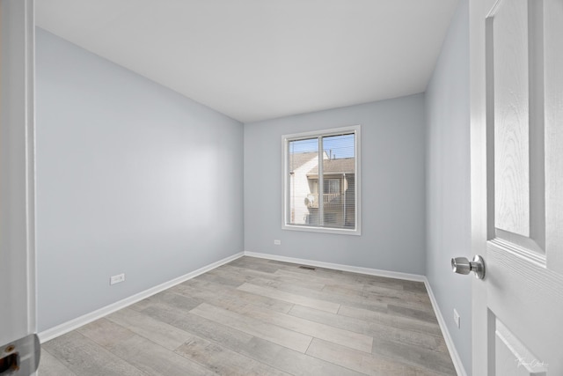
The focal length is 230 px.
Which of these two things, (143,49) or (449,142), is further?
(143,49)

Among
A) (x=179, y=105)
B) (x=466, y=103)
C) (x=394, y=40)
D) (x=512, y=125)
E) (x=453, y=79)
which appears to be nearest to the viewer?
(x=512, y=125)

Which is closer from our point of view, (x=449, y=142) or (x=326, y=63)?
(x=449, y=142)

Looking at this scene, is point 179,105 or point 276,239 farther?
point 276,239

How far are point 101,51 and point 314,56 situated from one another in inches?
81.5

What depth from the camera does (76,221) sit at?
2.09m

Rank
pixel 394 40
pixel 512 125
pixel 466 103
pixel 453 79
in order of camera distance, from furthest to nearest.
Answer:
pixel 394 40 > pixel 453 79 > pixel 466 103 > pixel 512 125

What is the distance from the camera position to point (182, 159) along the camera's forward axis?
317 centimetres

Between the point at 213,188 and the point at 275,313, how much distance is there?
2.16m

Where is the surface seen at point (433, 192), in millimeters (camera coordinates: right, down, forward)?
(1636, 47, 2484)

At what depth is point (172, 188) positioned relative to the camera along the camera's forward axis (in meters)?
3.03

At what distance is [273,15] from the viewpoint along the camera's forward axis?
178 centimetres

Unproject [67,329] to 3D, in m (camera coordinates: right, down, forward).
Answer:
(-1.88, 1.24, 2.02)

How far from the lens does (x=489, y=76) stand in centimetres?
65

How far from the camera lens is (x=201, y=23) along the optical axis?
6.12 feet

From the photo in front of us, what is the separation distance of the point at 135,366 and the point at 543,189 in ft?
7.61

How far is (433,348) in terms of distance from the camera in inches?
71.2

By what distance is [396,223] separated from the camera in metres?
3.27

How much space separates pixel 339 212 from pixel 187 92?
2864mm

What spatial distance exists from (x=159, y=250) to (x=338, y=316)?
7.22ft

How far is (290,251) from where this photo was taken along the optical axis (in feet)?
13.2

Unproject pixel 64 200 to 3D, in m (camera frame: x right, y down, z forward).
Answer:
(-1.90, 0.11, 2.01)

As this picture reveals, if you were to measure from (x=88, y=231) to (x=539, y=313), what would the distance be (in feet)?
9.49
